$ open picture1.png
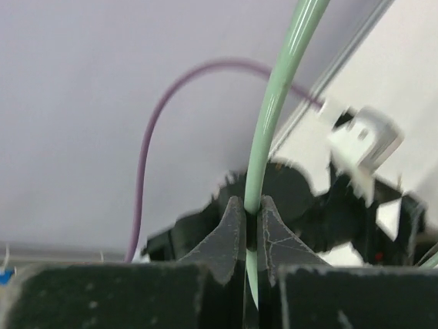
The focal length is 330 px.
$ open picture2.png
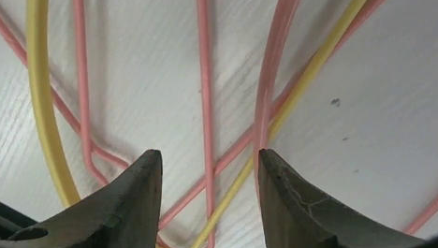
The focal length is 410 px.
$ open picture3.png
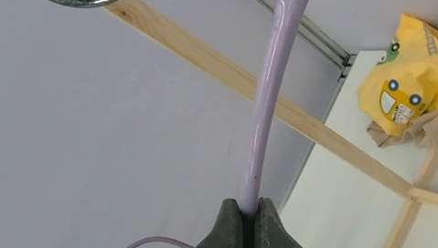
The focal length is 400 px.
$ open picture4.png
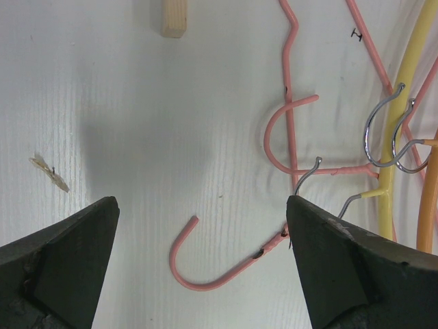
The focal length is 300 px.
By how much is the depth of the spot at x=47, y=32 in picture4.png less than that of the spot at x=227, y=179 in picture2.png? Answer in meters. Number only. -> 0.047
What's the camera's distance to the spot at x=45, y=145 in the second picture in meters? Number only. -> 0.189
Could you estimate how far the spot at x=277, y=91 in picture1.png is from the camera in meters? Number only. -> 0.100
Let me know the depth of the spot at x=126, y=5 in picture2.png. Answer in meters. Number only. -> 0.169
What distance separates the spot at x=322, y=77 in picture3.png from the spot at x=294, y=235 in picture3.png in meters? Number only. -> 0.386
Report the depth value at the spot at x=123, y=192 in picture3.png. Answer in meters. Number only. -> 0.776
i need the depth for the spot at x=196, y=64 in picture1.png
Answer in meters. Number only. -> 0.580
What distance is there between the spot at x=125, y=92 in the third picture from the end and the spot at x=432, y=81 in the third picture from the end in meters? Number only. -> 0.137
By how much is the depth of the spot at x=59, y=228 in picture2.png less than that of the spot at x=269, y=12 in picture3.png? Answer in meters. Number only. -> 0.779
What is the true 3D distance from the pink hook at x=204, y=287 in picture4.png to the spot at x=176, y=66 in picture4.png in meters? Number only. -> 0.167
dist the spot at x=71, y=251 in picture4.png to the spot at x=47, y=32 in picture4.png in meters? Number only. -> 0.142
